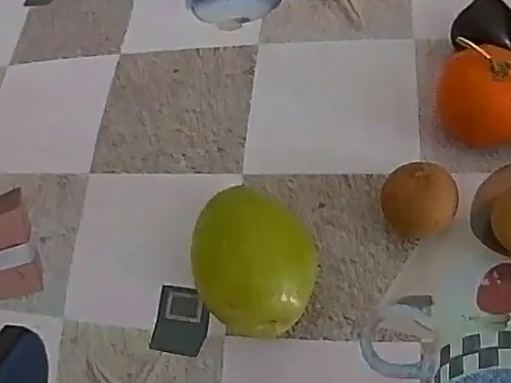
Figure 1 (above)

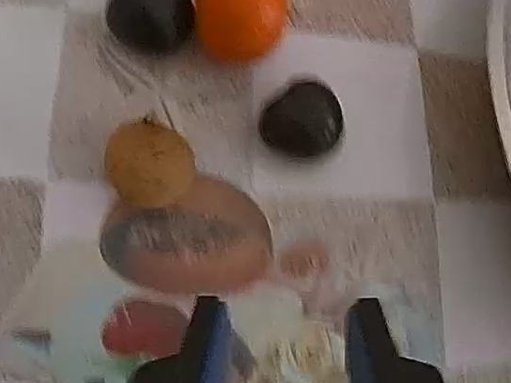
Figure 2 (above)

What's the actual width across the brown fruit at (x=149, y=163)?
2.6 cm

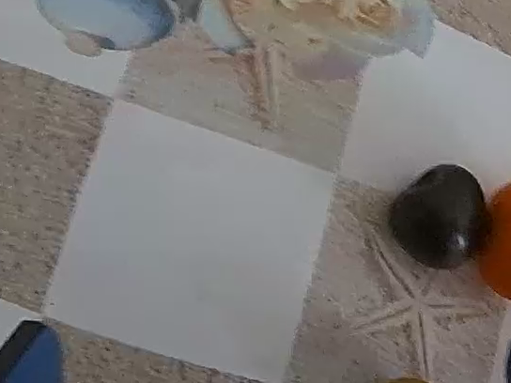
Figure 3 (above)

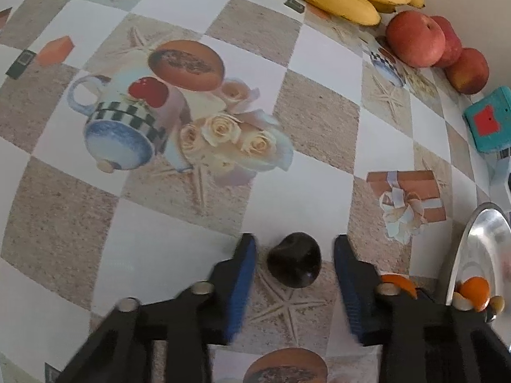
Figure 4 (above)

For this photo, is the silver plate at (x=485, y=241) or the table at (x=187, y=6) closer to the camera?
the table

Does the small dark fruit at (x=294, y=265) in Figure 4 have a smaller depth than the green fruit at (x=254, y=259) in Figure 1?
yes

